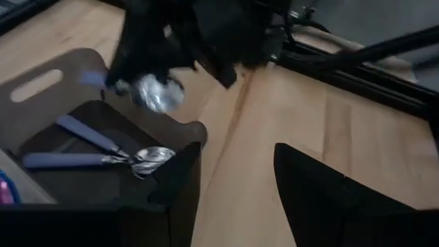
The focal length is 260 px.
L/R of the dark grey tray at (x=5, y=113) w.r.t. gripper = Left.
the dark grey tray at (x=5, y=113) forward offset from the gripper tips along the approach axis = 14.3 cm.
